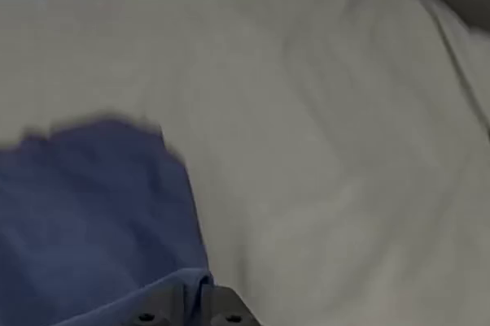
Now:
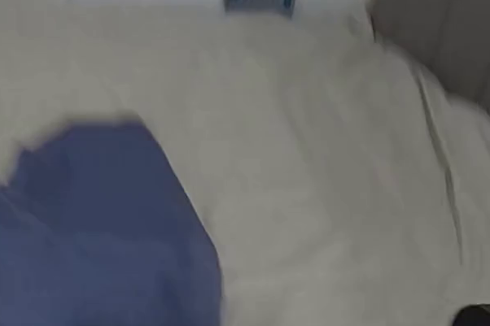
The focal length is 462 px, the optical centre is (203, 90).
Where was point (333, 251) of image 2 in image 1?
[387, 269]
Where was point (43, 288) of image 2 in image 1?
out of view
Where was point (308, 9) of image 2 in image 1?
out of view
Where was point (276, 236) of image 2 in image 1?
[322, 266]
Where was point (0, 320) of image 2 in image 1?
out of view
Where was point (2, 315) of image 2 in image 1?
out of view
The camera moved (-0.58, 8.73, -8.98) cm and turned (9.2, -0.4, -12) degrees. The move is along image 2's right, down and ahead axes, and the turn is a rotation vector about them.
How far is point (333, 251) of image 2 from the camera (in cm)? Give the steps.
Same point in image 1: (387, 269)
Lens distortion: too large to triangulate
Depth by eye ~ 42.5 cm
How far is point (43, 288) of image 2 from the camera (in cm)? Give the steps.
Same point in image 1: out of view, so can't triangulate
Depth by eye ~ 32.9 cm
